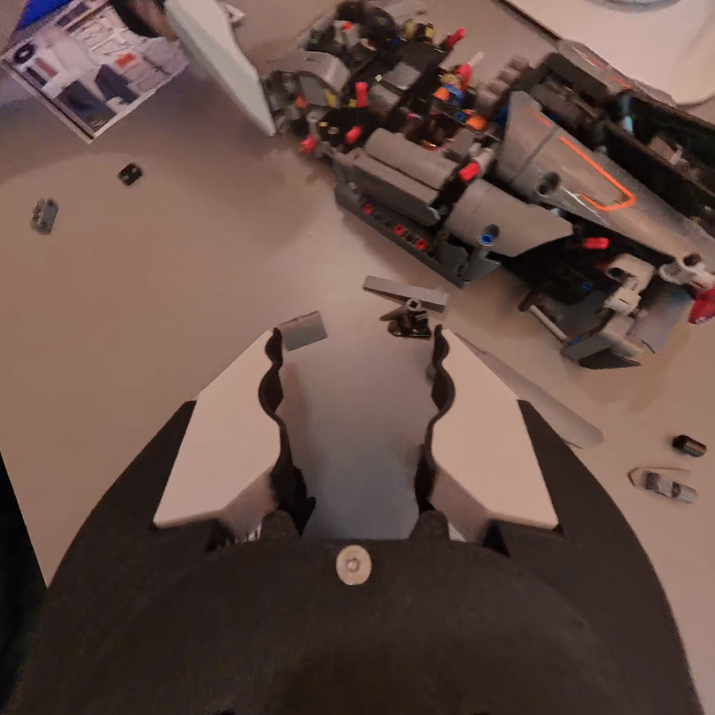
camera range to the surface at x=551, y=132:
4.7 inches
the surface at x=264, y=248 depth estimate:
7.4 inches
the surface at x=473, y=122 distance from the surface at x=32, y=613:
12.5 inches
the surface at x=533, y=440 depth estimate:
3.0 inches
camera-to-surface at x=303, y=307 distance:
6.9 inches
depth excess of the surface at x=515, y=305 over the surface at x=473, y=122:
1.1 inches
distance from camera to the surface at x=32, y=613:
5.8 inches
